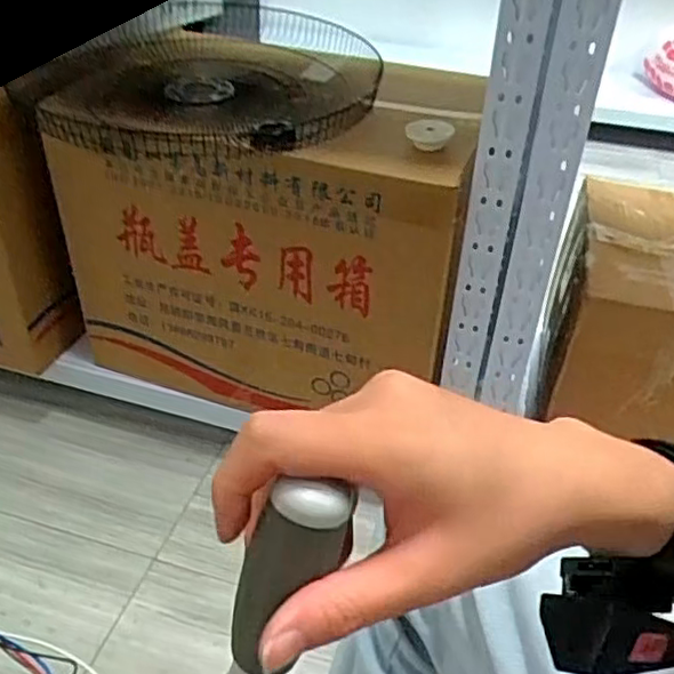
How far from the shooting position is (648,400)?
96.9 centimetres

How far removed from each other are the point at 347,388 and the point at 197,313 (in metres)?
0.266

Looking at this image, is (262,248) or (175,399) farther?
(175,399)

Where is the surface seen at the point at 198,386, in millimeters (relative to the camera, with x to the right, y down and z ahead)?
(-238, 85, 1236)

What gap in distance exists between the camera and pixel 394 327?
3.347 ft

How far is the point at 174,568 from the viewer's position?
3.653ft

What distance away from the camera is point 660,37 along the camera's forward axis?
2156 mm

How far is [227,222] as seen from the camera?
40.04 inches

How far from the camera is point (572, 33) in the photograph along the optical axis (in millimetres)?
681

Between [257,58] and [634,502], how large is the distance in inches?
44.45

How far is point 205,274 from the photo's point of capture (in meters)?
1.084

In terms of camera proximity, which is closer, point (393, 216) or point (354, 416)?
point (354, 416)

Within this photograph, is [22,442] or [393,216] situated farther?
[22,442]

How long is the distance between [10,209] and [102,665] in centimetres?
67.5

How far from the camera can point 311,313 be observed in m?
1.037

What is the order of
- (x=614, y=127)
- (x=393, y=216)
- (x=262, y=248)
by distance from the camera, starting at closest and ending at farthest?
1. (x=393, y=216)
2. (x=262, y=248)
3. (x=614, y=127)

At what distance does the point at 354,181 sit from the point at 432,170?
100 millimetres

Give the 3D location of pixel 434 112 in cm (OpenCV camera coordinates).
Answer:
(13.0, -29.9, 96.1)

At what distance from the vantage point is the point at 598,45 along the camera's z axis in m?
0.653

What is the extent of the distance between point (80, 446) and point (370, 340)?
2.120 feet

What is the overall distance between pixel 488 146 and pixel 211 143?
35.2cm

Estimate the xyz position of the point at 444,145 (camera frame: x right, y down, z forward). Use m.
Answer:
(0.131, -0.232, 0.878)

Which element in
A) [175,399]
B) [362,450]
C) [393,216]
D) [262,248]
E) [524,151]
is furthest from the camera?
[175,399]
